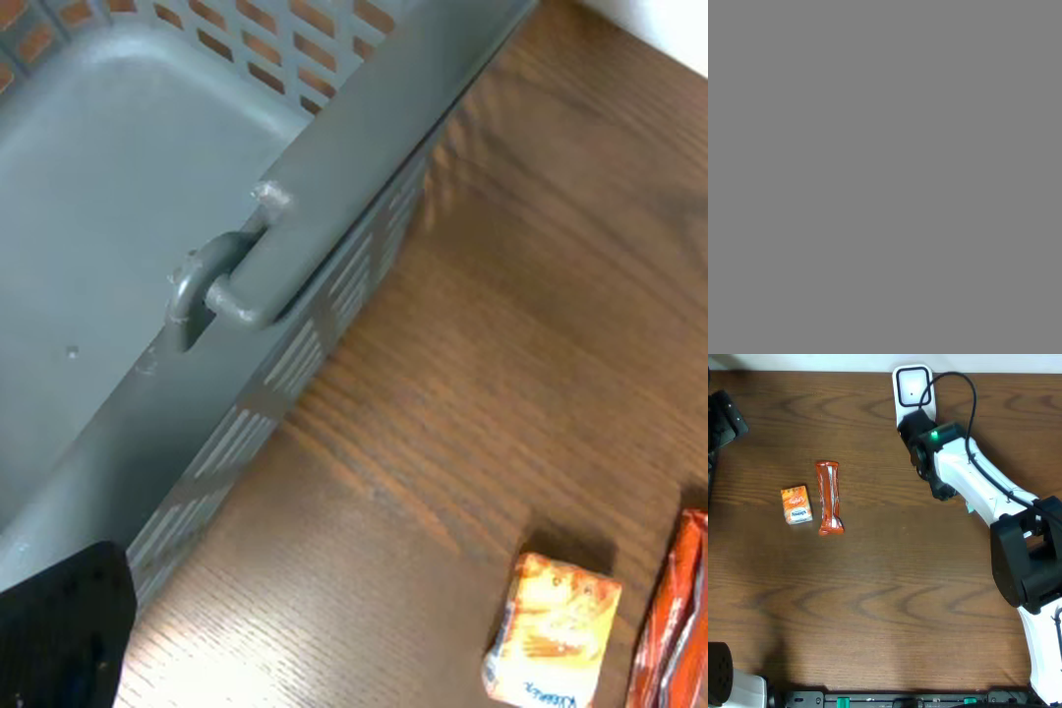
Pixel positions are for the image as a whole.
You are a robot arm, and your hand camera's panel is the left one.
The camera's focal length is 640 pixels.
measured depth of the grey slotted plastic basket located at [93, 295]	0.37m
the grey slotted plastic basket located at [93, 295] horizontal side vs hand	Left
